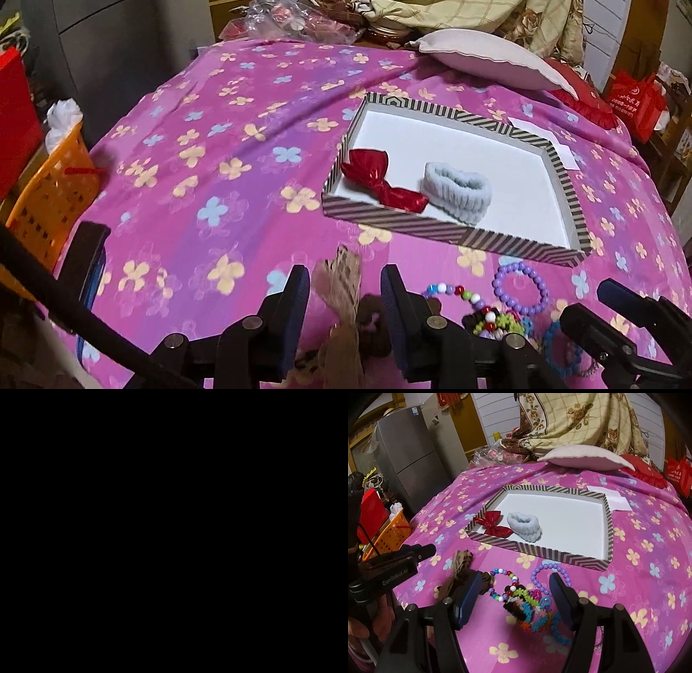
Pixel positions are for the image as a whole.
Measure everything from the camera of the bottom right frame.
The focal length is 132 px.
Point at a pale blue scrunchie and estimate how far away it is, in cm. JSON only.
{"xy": [526, 526], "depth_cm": 25.6}
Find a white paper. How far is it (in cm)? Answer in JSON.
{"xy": [616, 498], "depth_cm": 30.6}
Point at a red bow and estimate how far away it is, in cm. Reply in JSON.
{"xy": [500, 531], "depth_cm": 30.8}
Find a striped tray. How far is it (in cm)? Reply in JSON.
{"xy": [541, 552], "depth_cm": 23.9}
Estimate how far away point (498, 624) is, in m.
0.187
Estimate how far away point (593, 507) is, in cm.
31.4
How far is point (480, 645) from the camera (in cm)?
16.4
